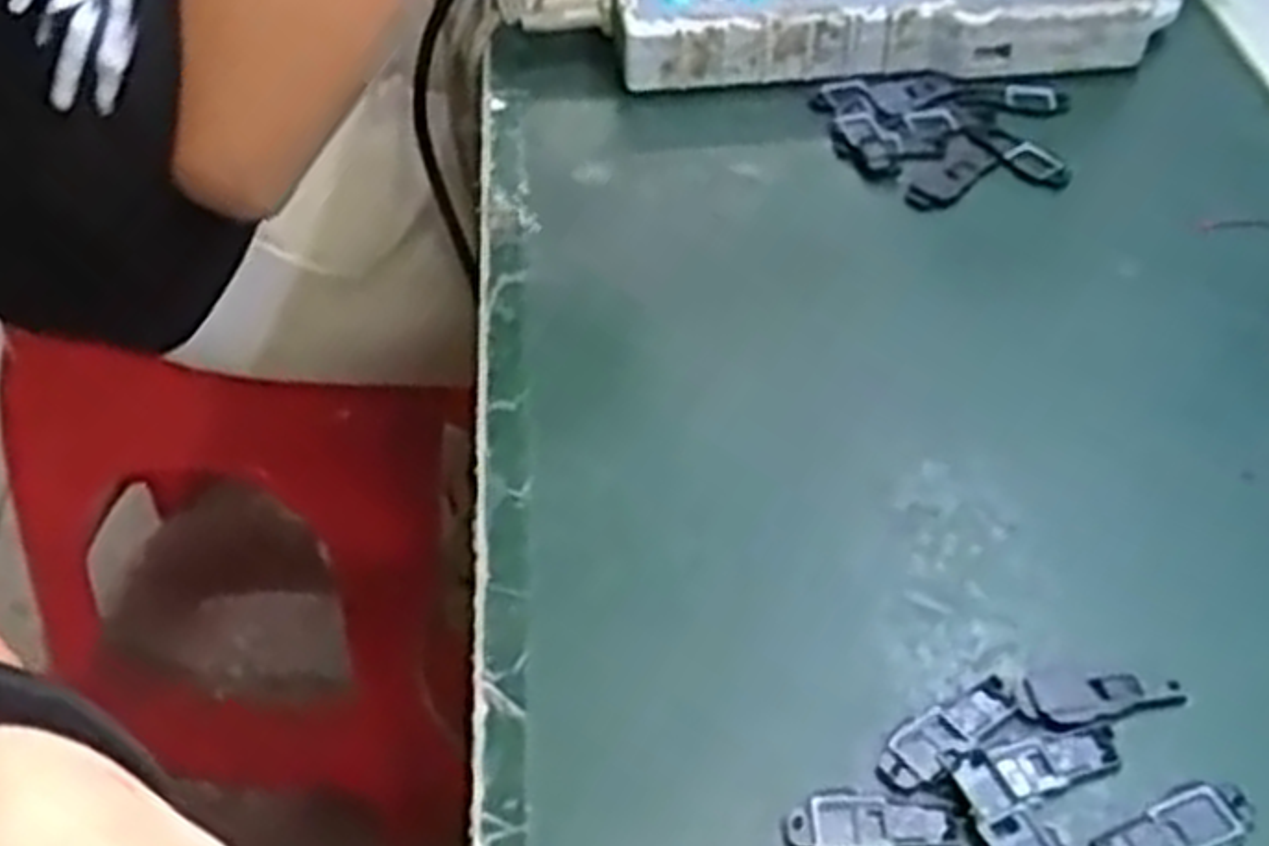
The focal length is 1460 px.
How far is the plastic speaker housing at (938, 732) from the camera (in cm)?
34.8
